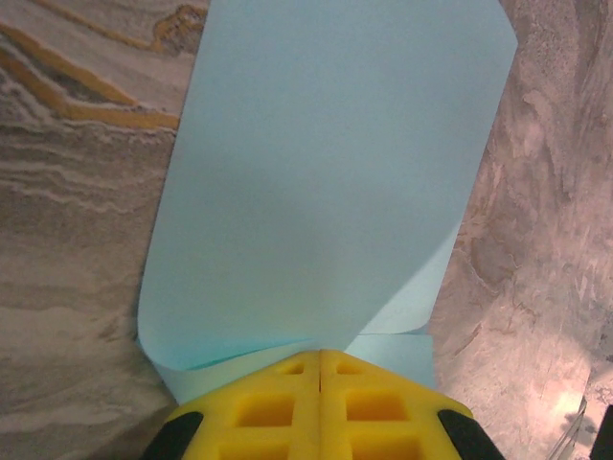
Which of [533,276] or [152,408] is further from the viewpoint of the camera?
[533,276]

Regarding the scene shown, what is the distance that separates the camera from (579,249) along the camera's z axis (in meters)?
0.284

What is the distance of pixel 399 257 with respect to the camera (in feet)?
0.356

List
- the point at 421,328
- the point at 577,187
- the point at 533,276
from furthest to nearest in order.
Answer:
the point at 577,187 > the point at 533,276 > the point at 421,328

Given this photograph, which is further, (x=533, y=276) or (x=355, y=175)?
(x=533, y=276)

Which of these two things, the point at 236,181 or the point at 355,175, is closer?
the point at 236,181

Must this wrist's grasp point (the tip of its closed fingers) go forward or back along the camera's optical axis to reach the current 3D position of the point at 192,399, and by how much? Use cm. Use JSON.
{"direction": "back", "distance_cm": 2.4}

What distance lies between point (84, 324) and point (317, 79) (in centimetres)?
5.9

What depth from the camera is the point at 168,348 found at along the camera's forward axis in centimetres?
6.5

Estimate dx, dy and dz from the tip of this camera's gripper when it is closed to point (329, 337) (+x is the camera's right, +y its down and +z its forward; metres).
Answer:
(0.003, -0.008, 0.002)

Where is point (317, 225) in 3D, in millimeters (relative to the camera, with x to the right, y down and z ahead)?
(1, -1, 83)

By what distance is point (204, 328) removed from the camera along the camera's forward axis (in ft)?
0.226

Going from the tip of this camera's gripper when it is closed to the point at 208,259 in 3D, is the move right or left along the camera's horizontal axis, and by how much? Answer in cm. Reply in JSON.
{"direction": "left", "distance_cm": 1.9}

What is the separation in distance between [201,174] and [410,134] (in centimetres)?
6.0

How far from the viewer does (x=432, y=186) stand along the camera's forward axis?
113mm

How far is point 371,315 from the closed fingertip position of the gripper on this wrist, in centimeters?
2.3

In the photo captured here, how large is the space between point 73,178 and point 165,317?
0.026 metres

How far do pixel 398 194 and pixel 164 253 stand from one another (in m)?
0.064

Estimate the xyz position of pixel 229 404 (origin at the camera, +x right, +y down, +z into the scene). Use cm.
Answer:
(-1.5, 3.1, 6.7)

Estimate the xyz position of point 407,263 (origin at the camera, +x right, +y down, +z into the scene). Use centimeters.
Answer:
(2.9, 1.0, 11.2)

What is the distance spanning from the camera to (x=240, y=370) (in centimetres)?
7.6

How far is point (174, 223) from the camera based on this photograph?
0.061 meters

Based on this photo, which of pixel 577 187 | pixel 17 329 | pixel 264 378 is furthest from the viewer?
pixel 577 187

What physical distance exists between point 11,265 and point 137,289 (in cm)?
1.7

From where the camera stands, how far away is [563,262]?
0.258 metres

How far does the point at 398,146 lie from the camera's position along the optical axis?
9.7 centimetres

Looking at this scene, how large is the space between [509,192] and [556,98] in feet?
0.184
